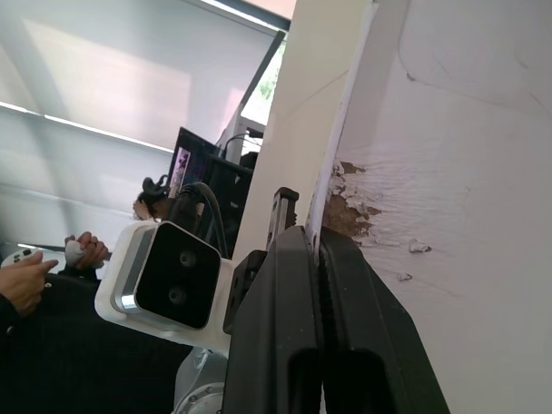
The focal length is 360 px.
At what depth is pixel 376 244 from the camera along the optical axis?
0.112 metres

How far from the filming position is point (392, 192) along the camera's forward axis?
11.4 centimetres

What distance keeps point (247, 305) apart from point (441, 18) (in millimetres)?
127

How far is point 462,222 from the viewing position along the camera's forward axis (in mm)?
119

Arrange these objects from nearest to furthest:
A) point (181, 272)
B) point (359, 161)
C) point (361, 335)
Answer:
point (361, 335) < point (359, 161) < point (181, 272)

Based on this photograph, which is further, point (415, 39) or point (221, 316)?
point (221, 316)

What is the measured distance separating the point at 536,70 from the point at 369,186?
86 millimetres

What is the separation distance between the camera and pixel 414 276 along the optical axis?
11.4cm

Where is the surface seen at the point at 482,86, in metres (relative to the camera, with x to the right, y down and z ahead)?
(0.076, -0.044, 0.131)

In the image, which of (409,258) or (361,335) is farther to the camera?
(409,258)

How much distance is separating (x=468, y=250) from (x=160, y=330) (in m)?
0.129

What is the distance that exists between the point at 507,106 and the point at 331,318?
11.6 centimetres

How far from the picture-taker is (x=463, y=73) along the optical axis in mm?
130

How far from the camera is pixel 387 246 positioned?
11.2 centimetres

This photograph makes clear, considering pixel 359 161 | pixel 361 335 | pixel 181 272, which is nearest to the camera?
pixel 361 335

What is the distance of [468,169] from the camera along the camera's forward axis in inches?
4.84

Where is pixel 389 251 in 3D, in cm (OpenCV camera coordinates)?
(3.6, 1.4, 11.2)

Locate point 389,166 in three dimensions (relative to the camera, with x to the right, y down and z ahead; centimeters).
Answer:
(3.7, -1.3, 11.6)

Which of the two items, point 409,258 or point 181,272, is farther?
point 181,272

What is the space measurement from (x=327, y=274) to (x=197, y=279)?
11.7 centimetres

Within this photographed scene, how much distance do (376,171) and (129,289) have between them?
109 mm

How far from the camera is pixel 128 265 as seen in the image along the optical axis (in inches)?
5.99

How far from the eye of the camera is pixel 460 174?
12.2cm
